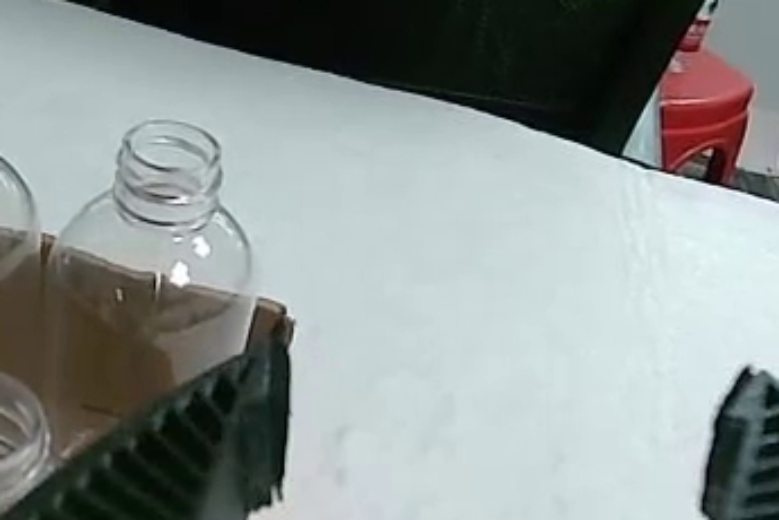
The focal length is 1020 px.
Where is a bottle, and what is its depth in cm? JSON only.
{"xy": [152, 267], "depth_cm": 18.7}
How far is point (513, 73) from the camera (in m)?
0.64
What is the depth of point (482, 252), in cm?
38.1
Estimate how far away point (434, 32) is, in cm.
61.4
